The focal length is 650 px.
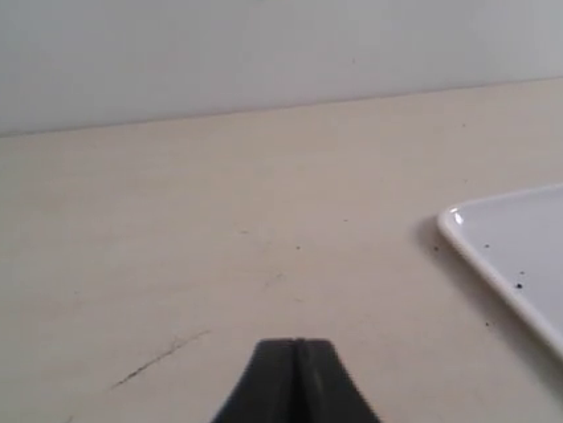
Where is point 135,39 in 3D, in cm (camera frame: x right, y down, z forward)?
(-14.0, -16.5, 63.1)

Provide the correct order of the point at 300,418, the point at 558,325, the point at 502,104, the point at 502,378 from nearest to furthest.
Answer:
the point at 300,418 < the point at 502,378 < the point at 558,325 < the point at 502,104

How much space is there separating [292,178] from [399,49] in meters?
0.227

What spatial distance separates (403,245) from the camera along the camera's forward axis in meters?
0.471

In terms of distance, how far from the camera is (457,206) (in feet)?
1.636

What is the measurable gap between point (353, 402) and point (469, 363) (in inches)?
11.85

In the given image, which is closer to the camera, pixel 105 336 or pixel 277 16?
pixel 105 336

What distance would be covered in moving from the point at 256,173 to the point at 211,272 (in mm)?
145

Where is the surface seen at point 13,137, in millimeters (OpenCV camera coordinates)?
(-265, -73, 654)

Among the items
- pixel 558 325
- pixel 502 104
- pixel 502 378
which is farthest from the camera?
pixel 502 104

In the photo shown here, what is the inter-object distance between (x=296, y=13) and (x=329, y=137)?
130 mm

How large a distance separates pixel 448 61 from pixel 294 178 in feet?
0.874

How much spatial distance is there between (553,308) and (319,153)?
10.25 inches

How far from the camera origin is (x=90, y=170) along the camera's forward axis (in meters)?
0.590

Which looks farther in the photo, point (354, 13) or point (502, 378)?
point (354, 13)

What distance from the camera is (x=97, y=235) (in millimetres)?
498

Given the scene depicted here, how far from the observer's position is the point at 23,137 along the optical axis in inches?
25.74

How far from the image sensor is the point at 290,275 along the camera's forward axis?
444 mm

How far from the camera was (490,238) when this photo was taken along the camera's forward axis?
47.4 centimetres

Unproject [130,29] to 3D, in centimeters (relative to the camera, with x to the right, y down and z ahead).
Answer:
(-14.3, -17.2, 62.5)

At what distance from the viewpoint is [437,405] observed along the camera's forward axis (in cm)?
34.6

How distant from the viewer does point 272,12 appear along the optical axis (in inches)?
25.35

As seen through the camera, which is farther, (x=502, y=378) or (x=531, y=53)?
(x=531, y=53)
